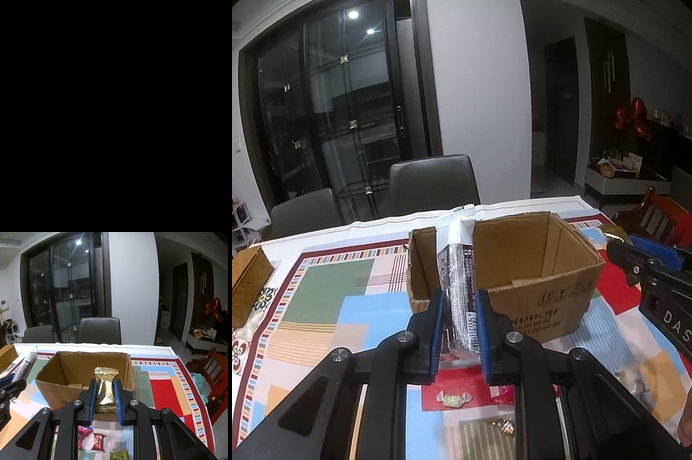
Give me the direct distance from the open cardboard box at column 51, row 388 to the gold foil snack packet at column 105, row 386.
About 0.17 m, straight-line.
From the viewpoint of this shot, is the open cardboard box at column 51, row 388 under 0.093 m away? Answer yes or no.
No
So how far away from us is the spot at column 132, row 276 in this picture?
It's roughly 1.08 m from the lens.
